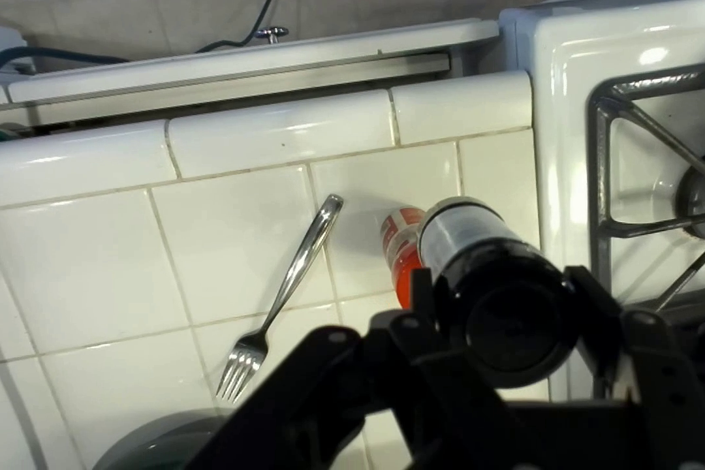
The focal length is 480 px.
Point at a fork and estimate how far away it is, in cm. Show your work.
Pixel: (293, 281)
Endpoints: (221, 399), (342, 198)
Apparent size = sqrt((342 - 221)^2 + (399 - 198)^2) = 235 px
Physical size: about 18.4 cm
Depth = focal length * physical size / apparent size = 480 * 18.4 / 235 = 37.6 cm
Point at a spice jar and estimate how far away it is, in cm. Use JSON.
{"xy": [459, 231], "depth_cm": 18.6}
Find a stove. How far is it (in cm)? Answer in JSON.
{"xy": [561, 150], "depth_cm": 37.5}
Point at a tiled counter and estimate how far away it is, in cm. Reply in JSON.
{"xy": [234, 242], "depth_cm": 35.4}
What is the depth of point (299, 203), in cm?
35.3
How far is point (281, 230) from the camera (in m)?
0.36
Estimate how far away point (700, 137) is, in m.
0.42
